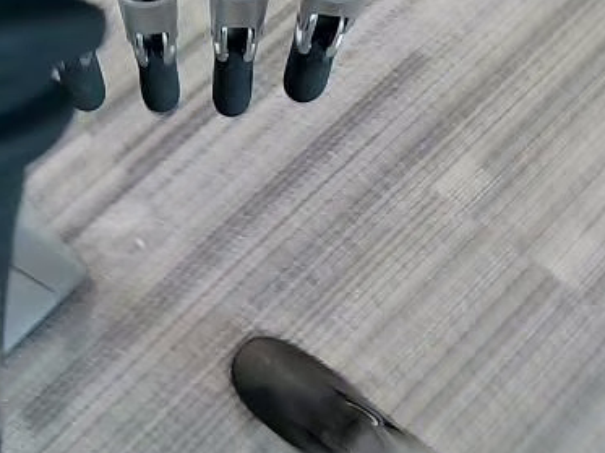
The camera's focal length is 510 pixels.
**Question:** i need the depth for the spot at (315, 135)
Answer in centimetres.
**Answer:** Depth: 56.9 cm.

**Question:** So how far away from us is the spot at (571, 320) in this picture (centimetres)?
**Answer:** Close to 56.6 cm.

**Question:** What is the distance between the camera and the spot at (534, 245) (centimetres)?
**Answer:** It's 58.6 cm away.

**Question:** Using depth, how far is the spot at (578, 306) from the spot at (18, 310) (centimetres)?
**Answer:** Around 54.8 cm.

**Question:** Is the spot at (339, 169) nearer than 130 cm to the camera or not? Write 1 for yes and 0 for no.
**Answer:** 1

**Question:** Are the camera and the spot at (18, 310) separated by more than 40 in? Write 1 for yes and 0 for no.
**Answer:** 0

